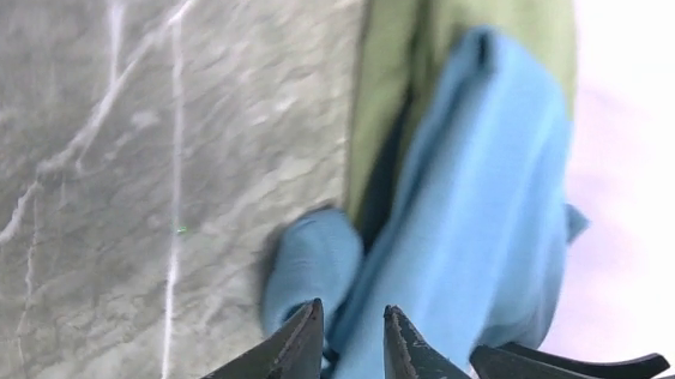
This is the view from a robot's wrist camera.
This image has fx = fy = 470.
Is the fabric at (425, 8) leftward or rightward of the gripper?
right
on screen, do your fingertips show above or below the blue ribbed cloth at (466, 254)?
below
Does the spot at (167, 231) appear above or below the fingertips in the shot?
above
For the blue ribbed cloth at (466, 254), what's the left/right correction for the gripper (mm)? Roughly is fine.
right by 53 mm
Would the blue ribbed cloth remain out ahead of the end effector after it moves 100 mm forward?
no
